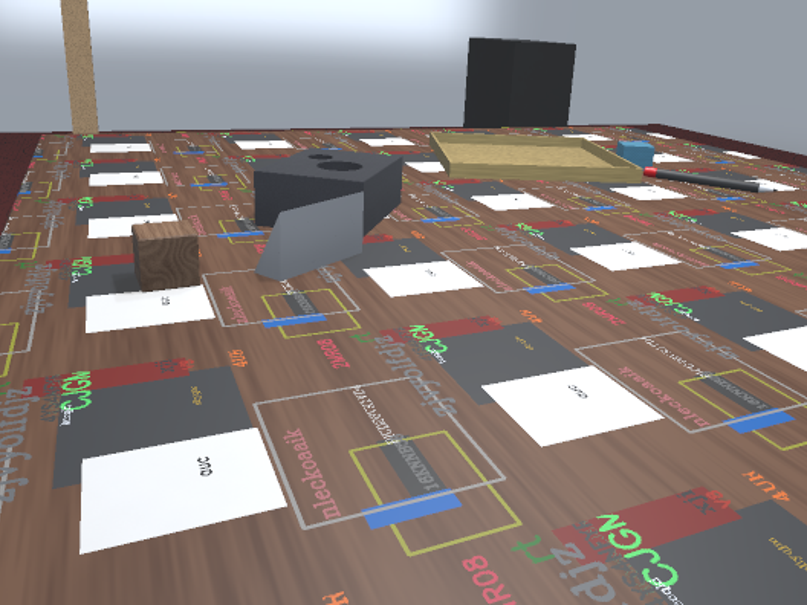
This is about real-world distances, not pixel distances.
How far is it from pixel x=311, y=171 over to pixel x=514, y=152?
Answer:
44.4cm
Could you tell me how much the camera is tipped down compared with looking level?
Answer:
22°
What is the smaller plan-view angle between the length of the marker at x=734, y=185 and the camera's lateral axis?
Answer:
32°
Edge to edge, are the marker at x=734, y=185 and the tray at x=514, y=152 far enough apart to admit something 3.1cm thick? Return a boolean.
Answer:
false
